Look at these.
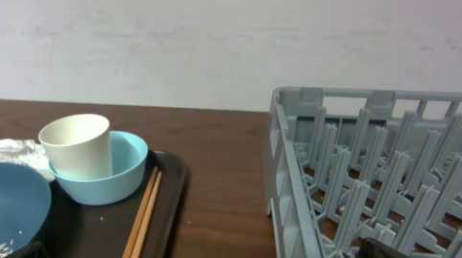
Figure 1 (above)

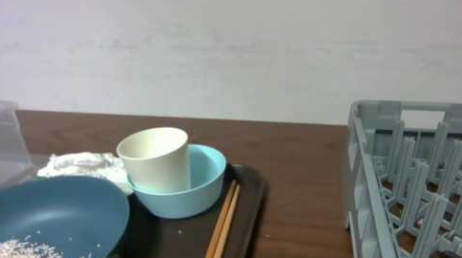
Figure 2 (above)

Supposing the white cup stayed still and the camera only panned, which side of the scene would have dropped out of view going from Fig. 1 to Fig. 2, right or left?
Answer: right
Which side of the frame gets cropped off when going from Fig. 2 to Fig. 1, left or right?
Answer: left
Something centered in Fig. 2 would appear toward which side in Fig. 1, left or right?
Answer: left
